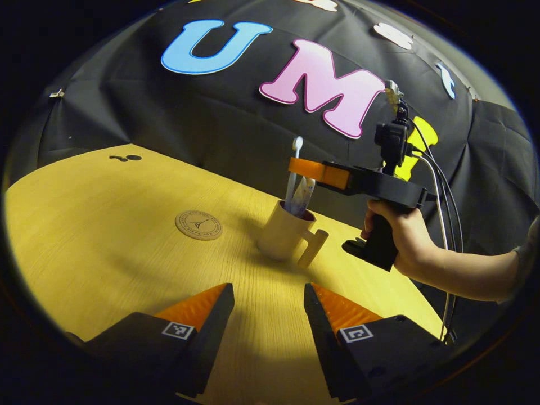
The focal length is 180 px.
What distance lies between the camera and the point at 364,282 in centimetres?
34.2

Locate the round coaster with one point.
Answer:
[198,225]

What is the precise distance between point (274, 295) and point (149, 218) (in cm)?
24.4

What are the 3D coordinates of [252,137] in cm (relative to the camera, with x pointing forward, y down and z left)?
(51.0, -22.3, 5.2)

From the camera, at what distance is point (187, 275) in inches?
7.64

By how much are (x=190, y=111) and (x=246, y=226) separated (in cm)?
42.8

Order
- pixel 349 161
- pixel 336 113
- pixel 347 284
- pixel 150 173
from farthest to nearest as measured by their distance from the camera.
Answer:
pixel 349 161 > pixel 336 113 > pixel 150 173 > pixel 347 284

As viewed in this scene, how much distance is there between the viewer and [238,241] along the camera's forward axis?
31.3 centimetres

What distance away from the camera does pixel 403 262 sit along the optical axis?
0.168m

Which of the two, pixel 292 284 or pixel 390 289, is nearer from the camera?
pixel 292 284

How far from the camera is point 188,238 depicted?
261mm

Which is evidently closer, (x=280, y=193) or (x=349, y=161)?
(x=349, y=161)

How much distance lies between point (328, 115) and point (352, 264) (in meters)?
0.484

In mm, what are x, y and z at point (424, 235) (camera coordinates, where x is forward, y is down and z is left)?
(155, 44, -188)

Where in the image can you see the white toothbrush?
(296, 148)

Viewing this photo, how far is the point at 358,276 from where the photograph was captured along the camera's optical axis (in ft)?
1.169

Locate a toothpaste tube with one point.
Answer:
(303,197)

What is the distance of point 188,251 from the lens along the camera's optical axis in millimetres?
236

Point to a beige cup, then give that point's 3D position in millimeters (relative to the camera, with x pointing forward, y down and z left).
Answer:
(284, 232), at (292, 55, -24)

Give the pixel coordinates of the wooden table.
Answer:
[82, 242]

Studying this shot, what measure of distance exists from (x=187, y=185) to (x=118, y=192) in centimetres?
18.6

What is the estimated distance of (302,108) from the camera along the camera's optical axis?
0.454 meters
